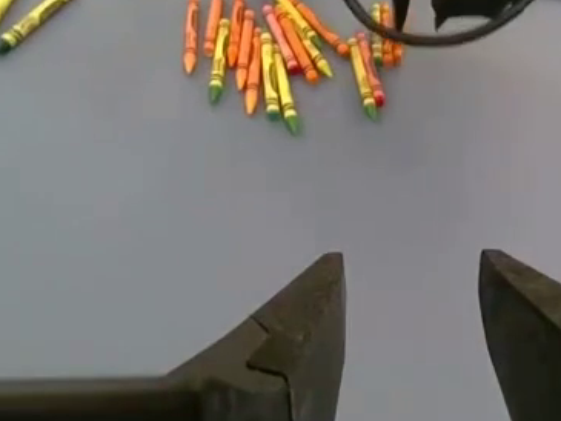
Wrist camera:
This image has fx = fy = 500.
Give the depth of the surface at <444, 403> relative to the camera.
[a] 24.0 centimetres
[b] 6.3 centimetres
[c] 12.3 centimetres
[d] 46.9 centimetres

a

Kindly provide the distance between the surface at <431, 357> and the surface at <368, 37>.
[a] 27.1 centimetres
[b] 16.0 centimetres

a

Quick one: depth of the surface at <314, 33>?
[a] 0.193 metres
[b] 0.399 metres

b

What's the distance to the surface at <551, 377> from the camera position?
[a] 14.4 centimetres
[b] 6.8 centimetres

b

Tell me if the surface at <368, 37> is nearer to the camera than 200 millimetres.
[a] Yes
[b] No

b

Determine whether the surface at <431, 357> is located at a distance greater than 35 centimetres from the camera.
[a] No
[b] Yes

a

